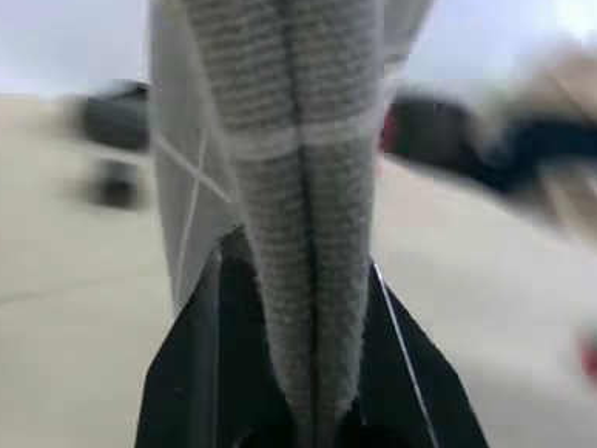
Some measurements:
Prompt: I'm wondering how far the grey weave near column 304, row 127 is from the spot at pixel column 165, row 360. Report lengths in millimetres. Roughly is fine. Write numbers in words.
Response: twenty-eight millimetres

Prompt: Could you estimate how far the grey weave near column 304, row 127 is from the camera (millimetres)? Roughly is fine. Write numbers in words.
Response: fifty-seven millimetres

Prompt: Tell me the distance from the camera to the spot at pixel column 366, row 332. Report lengths in millimetres. Roughly is fine. Write numbers in words.
Response: sixty-eight millimetres

